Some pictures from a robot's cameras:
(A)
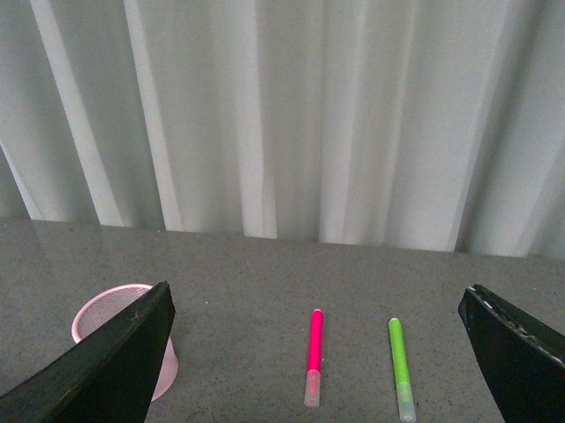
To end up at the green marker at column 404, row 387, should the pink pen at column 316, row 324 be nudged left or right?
right

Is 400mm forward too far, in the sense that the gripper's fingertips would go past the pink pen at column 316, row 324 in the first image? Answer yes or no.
yes

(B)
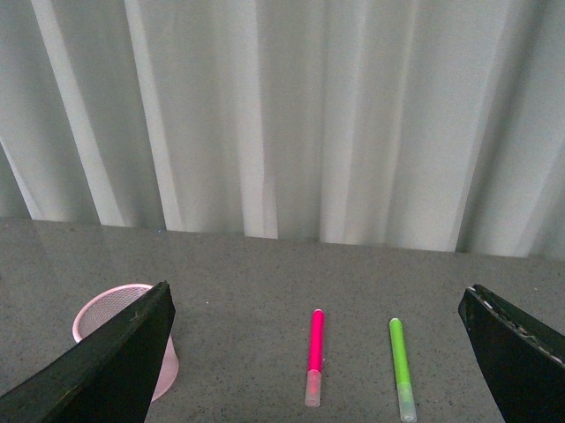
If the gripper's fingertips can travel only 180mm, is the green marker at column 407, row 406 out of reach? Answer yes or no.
yes

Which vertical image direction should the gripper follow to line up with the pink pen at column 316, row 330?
down

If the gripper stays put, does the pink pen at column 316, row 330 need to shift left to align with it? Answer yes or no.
yes

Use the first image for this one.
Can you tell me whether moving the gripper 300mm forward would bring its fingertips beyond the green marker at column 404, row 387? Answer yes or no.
yes

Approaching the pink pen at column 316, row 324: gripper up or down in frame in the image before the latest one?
down

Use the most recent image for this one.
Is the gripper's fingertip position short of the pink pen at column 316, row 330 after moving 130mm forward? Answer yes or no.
yes

